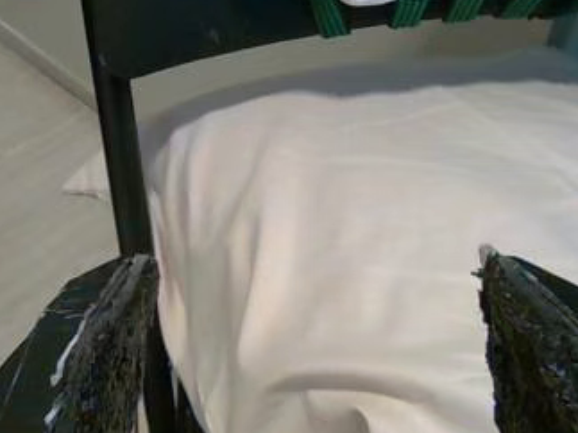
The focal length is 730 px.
Query: Could you estimate how far the point at (290, 9) is from the camera?
[A] 20.9 inches [B] 14.8 inches
Result: [B] 14.8 inches
Query: Please report the distance between the lens and the point at (571, 136).
[A] 14.6 inches [B] 7.3 inches
Result: [A] 14.6 inches
Query: What's the depth to the point at (242, 31)?
[A] 4.7 inches [B] 15.0 inches [C] 8.4 inches
Result: [B] 15.0 inches
Query: How far do you reckon the point at (577, 156) is from the point at (571, 136)?
[A] 1.5 inches [B] 0.7 inches
Result: [B] 0.7 inches
Query: Can you tell if the point at (299, 428) is closer to the camera than the point at (539, 95)?
[A] Yes [B] No
Result: [A] Yes
Query: How far from the camera would you say the point at (577, 156) is?
[A] 7.2 inches [B] 14.0 inches
Result: [B] 14.0 inches
Query: What distance separates the point at (115, 267) from the camera?
[A] 7.6 inches [B] 2.3 inches [C] 4.1 inches [D] 1.2 inches
Result: [C] 4.1 inches
Query: If I drew a straight line from the point at (290, 9) to the point at (242, 31), how long would it be?
[A] 0.6 inches [B] 4.3 inches [C] 1.1 inches [D] 2.2 inches
Result: [C] 1.1 inches
